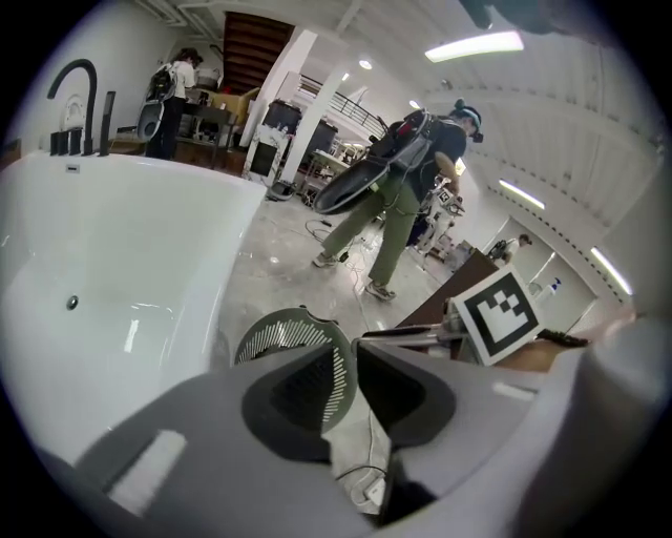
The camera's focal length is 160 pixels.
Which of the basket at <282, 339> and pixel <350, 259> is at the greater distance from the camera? Pixel <350, 259>.
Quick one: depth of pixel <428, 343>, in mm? 131 millimeters.
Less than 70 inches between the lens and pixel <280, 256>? Yes.
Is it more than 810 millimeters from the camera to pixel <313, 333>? No.
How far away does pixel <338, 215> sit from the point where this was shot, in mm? 2468 millimeters.
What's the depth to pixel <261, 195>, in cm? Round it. 34 centimeters.
